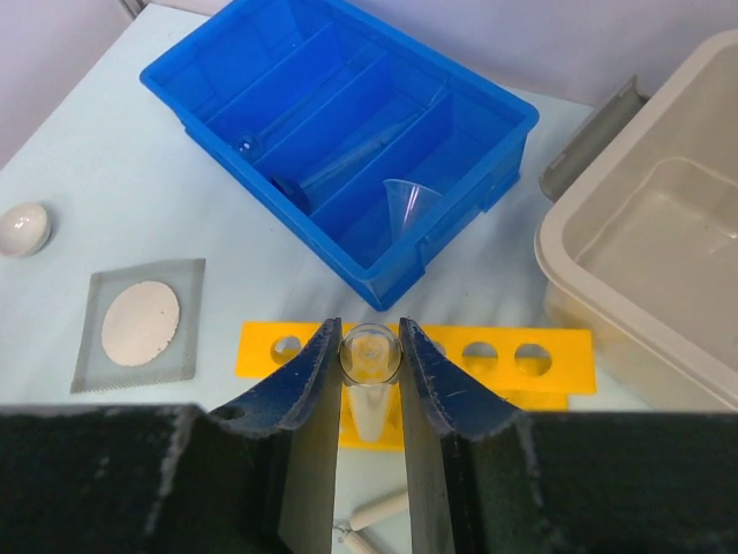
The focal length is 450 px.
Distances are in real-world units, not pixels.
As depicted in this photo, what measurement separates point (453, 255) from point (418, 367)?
0.316 meters

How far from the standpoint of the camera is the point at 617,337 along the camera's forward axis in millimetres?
259

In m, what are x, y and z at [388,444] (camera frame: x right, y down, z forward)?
(0.011, 0.125, 0.341)

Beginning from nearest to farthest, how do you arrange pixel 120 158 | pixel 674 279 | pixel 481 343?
pixel 481 343 → pixel 674 279 → pixel 120 158

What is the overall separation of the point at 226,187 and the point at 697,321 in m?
0.452

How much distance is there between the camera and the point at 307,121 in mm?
419

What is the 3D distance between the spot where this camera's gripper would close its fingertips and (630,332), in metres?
0.150

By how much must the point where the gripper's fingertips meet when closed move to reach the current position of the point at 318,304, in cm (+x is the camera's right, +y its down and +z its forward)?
(-4.9, 0.5, 26.1)

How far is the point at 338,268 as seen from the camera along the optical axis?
0.391 metres

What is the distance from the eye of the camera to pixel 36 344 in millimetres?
446

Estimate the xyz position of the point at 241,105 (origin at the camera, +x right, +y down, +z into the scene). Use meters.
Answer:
(-0.135, -0.177, 0.456)

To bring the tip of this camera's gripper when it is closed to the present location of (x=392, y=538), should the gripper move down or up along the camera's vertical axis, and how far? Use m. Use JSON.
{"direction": "down", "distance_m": 0.172}

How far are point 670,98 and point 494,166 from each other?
0.116 metres

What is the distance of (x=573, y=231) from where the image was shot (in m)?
0.271

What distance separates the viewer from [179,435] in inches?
1.30

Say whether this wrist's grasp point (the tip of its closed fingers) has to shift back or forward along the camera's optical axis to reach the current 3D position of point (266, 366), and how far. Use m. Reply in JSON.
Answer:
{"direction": "forward", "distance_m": 0.150}

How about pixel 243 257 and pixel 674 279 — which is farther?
pixel 243 257

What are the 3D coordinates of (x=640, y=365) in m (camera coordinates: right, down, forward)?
(0.161, 0.051, 0.270)

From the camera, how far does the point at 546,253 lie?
9.47 inches

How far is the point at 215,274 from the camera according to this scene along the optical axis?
442 mm

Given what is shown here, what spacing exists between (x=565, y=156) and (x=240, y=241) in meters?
0.310

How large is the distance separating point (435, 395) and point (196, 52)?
0.510m

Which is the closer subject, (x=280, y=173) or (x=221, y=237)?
(x=280, y=173)

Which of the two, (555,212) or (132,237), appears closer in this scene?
(555,212)

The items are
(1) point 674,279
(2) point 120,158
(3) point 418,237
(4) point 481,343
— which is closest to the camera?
(4) point 481,343

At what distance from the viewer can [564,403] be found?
0.333 meters

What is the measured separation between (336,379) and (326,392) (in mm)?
11
